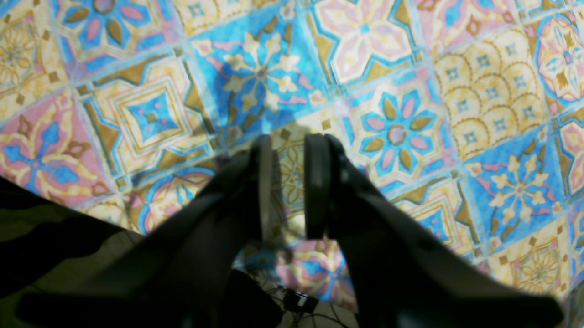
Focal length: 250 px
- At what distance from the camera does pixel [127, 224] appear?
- 19.7 centimetres
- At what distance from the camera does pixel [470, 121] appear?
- 21.0 centimetres
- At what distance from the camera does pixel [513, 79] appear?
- 21.0 centimetres
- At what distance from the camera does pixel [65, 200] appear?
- 19.4 centimetres
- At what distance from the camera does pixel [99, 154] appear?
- 19.3 centimetres
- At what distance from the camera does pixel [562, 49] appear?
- 21.1 centimetres
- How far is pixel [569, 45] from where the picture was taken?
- 21.2 centimetres
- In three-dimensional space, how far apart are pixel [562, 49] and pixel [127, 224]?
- 39.7 centimetres
